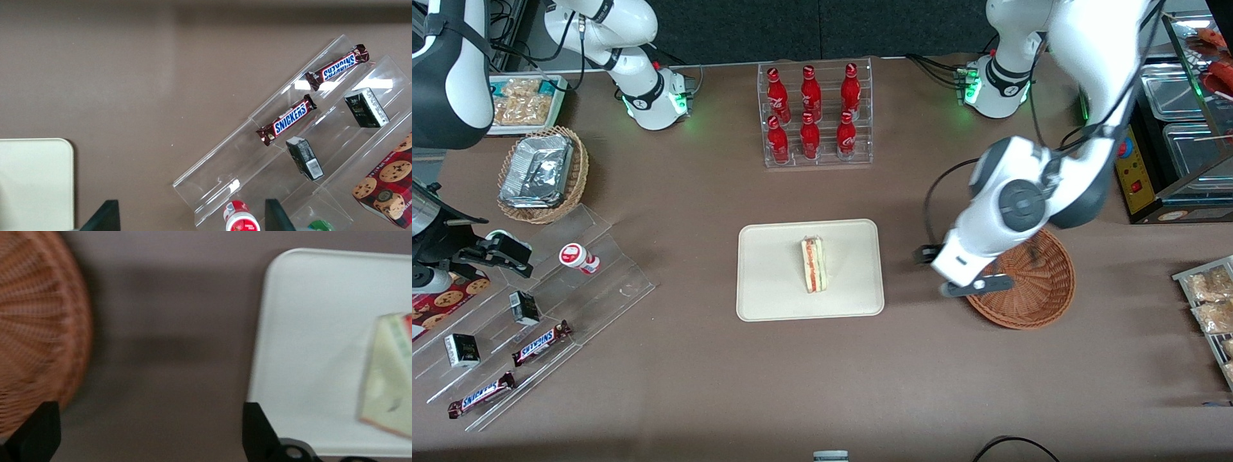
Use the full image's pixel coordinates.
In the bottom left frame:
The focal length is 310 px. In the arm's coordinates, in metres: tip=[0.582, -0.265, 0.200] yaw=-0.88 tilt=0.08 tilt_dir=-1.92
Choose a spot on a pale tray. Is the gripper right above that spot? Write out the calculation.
Pale tray: pixel (310, 352)
Spot straight below the gripper: (158, 313)
Error right in the image ≈ 0.183 m
Error up in the image ≈ -0.052 m
Image right, in the arm's axes = (cos(yaw), sin(yaw)) = (cos(-0.88), sin(-0.88)) = (0.637, -0.771)
Image up, in the arm's axes = (-sin(yaw), cos(yaw)) = (0.771, 0.637)
Move = error right · image right + error up · image up = 0.183 · (0.637, -0.771) + (-0.052) · (0.771, 0.637) = (0.076, -0.174) m
Goal = tip + move = (0.582, -0.265) + (0.076, -0.174) = (0.658, -0.439) m
Length of the move = √(0.076² + (-0.174)²) = 0.190 m
Lined up (within 0.02 m)? 0.190 ≥ 0.02, so no
